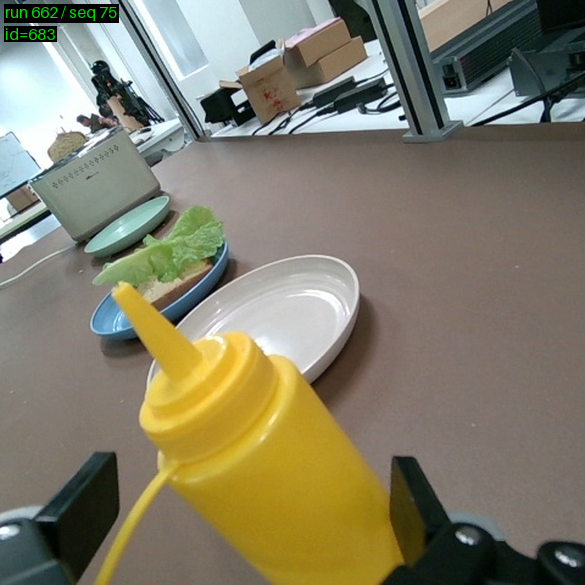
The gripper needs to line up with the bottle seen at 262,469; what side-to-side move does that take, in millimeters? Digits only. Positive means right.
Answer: +4
